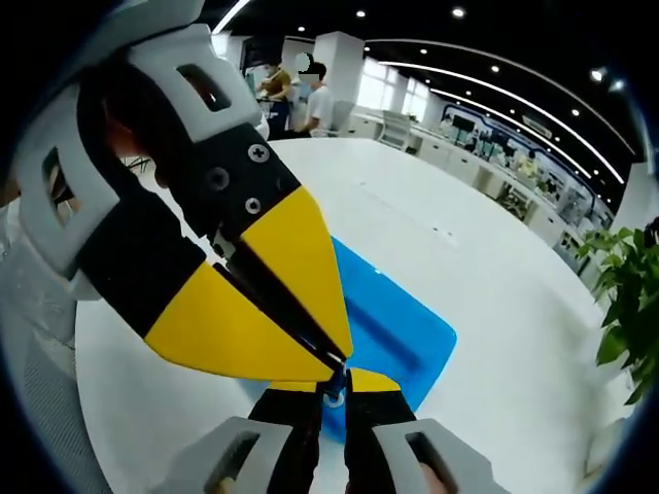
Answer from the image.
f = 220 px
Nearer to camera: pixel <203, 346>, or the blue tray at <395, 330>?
Pixel <203, 346>
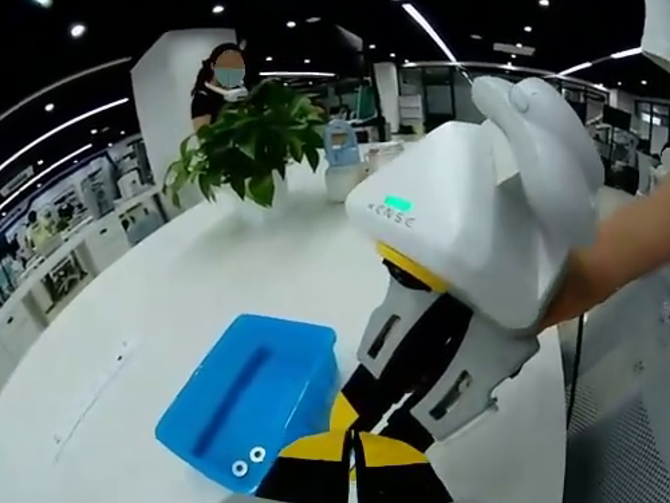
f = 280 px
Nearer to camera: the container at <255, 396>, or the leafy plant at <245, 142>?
The container
